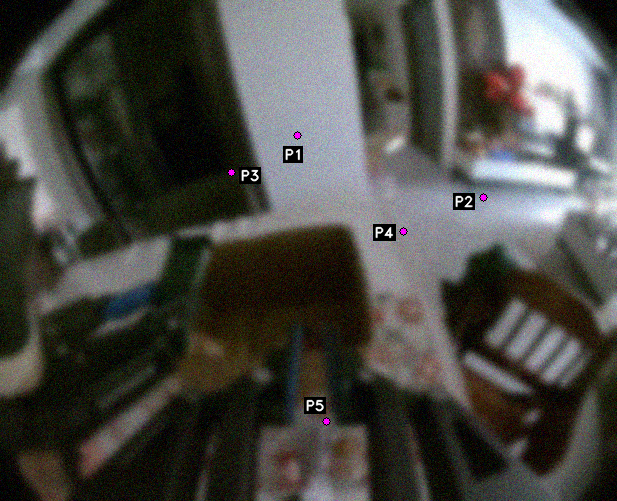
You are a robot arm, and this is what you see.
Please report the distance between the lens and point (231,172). Approx. 0.590m
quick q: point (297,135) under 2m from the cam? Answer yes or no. Yes
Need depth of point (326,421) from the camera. Approx. 0.247m
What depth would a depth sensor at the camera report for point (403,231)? Approx. 0.470m
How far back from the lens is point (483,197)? Approx. 1.751m
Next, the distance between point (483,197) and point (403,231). Approx. 1.999m
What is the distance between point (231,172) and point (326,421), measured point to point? Approx. 0.612m
